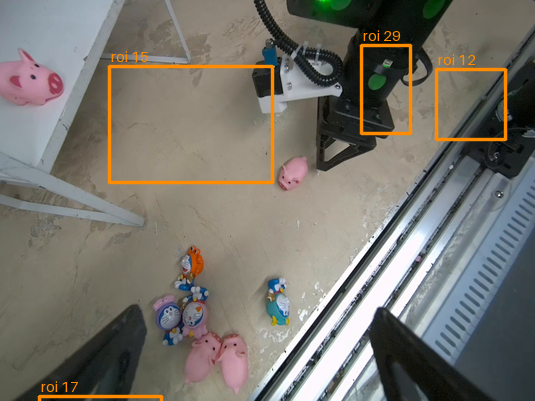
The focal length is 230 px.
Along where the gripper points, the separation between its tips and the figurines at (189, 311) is 12.1 centimetres.
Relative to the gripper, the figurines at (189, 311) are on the left.
